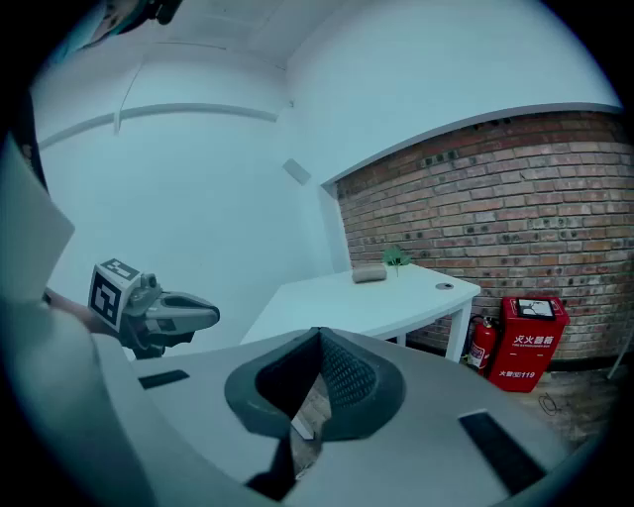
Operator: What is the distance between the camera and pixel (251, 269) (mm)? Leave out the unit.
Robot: 949
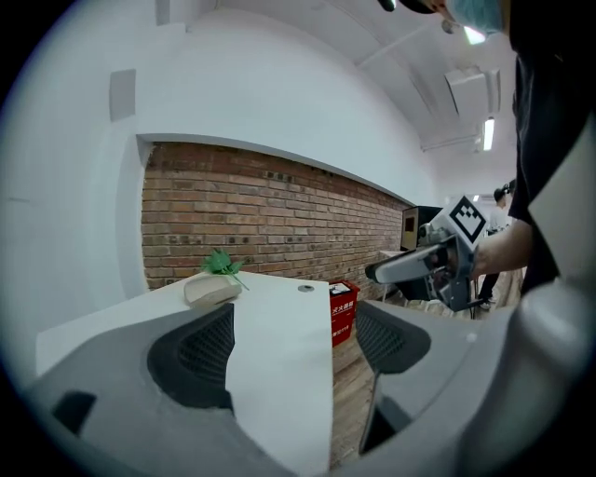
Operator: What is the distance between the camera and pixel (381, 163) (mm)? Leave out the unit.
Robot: 1188
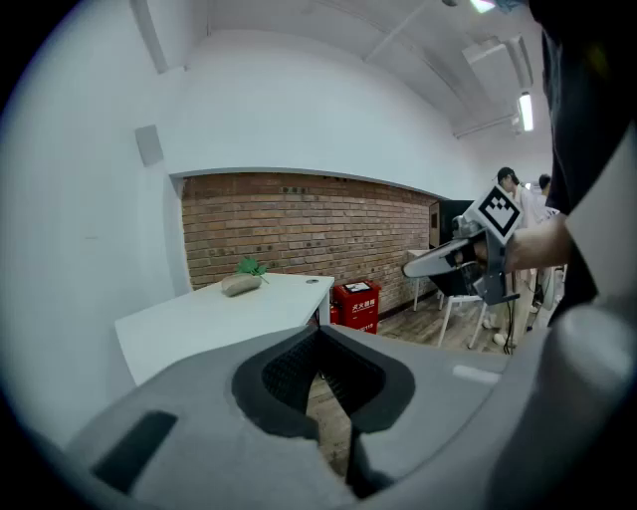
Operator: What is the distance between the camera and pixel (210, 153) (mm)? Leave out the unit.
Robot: 698
